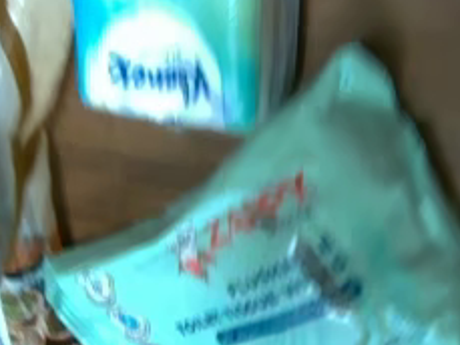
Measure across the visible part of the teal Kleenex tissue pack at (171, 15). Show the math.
Real size ≈ 5.2 cm
Edges: (75, 15), (298, 15)
Apparent size = 298 - 75 = 223 px
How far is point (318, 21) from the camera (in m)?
0.16
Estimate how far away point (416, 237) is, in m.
0.15
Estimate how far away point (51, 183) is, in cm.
21.5
